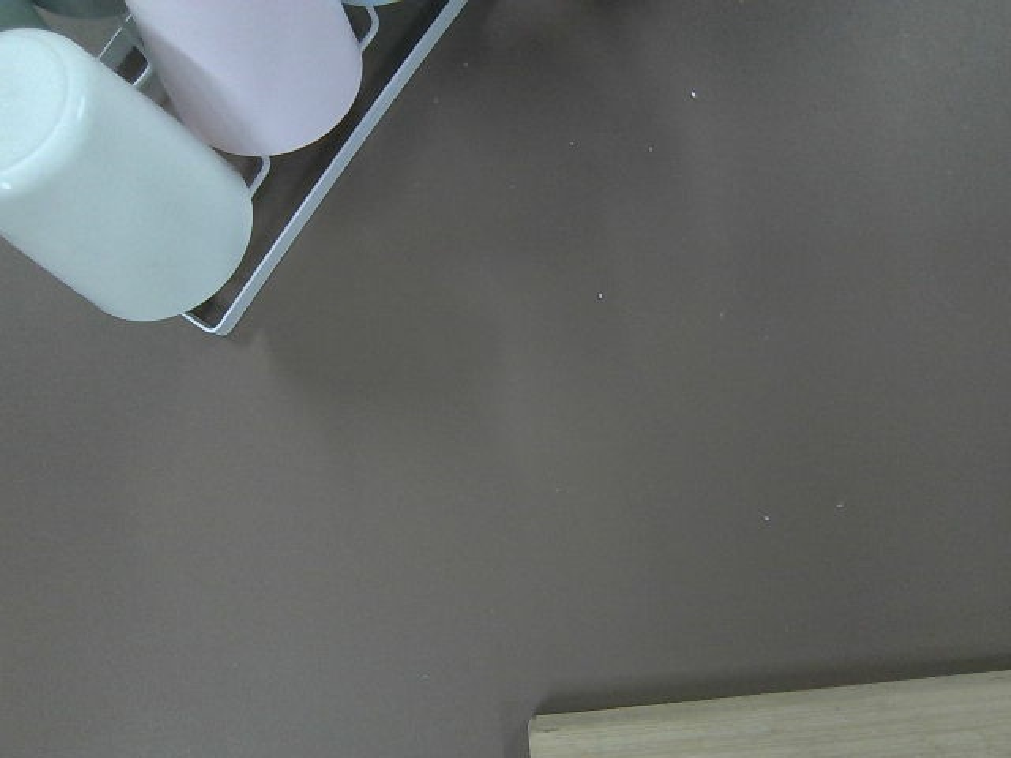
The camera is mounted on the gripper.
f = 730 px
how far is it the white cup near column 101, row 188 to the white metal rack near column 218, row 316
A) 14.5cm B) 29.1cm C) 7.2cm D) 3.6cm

A) 14.5cm

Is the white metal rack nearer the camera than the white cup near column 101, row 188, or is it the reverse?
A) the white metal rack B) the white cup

B) the white cup

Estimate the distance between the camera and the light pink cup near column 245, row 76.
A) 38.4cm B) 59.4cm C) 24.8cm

C) 24.8cm

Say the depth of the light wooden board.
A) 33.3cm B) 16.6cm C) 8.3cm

A) 33.3cm

